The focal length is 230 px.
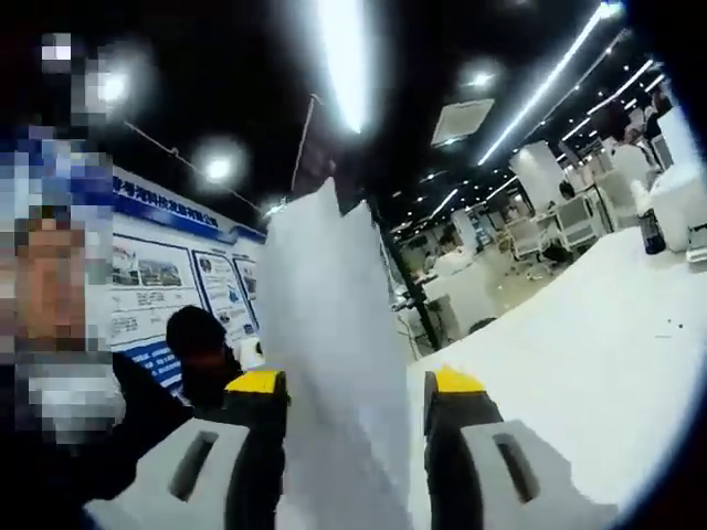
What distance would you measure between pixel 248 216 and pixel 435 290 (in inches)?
113.73

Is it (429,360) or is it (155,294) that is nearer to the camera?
(429,360)

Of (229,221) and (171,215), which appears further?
(229,221)

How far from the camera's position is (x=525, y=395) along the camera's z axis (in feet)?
0.721

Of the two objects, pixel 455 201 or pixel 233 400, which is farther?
pixel 455 201

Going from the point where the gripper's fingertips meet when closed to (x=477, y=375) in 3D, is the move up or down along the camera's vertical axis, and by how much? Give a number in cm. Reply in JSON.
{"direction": "down", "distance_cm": 13.7}

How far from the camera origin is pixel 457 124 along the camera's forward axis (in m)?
2.500

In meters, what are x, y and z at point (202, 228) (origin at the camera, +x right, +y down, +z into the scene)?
(-1.623, -0.433, 2.083)

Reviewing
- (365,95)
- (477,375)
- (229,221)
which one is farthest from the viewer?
(229,221)

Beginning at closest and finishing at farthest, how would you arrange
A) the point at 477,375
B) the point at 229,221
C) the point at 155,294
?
the point at 477,375
the point at 155,294
the point at 229,221

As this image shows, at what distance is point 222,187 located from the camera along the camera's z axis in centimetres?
256.8

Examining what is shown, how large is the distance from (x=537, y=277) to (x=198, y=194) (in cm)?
453.3

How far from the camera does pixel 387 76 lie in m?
1.714

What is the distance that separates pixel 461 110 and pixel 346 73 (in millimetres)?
1614

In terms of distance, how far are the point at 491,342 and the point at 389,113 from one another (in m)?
2.754

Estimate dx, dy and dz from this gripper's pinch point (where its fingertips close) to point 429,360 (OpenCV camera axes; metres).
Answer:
(0.169, 0.168, 0.384)

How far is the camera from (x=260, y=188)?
9.837ft

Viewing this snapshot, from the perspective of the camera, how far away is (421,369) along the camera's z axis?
19.08 inches

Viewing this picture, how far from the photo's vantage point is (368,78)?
1.697 m

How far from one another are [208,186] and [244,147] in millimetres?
714

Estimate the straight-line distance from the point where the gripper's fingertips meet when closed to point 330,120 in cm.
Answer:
72.6

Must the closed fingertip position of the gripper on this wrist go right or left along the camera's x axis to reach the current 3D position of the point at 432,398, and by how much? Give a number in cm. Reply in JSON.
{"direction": "right", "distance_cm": 2.1}

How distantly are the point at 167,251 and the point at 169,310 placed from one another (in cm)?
52.1

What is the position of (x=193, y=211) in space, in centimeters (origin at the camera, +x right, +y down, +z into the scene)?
(-171.8, -61.0, 200.6)

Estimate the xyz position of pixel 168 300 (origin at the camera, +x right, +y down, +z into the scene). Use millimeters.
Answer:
(-1367, 239, 1296)

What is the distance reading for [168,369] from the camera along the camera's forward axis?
1.029m

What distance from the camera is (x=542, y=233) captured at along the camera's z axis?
2395mm
